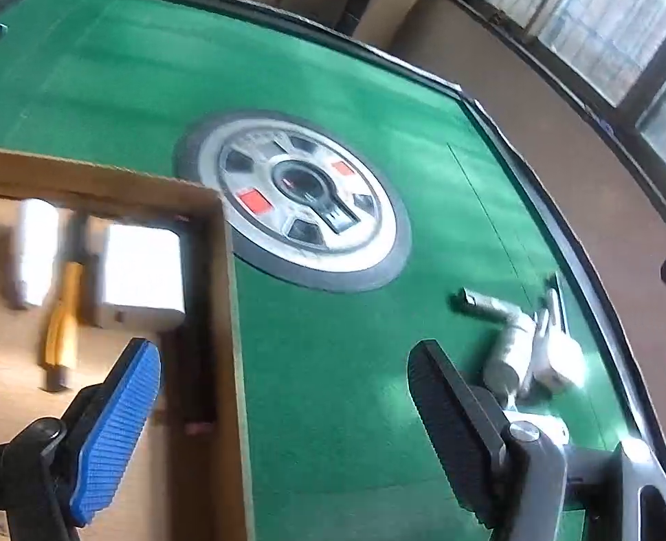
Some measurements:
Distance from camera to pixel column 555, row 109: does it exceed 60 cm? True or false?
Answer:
True.
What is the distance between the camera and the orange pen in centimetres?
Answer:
About 19.1 cm.
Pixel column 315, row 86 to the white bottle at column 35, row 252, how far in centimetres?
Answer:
About 43.3 cm.
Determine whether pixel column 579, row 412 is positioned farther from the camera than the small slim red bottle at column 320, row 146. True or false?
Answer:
No small slim red bottle in view, so I can't say.
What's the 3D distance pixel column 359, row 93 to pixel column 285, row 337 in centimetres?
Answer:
About 43.4 cm.
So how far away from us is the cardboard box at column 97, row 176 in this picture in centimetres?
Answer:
About 23.1 cm.
